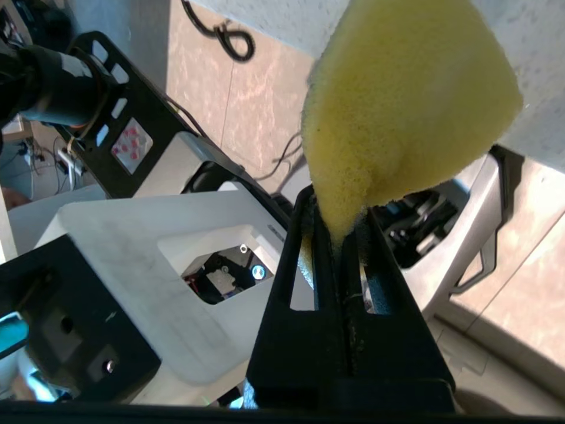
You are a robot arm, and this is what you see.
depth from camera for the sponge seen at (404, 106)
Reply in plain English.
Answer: Relative to the camera, the sponge seen at (404, 106) sits at a depth of 9.9 cm.
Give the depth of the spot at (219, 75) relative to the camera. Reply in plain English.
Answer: The depth of the spot at (219, 75) is 165.3 cm.
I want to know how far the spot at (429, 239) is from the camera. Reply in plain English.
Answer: The distance from the camera to the spot at (429, 239) is 107.3 cm.
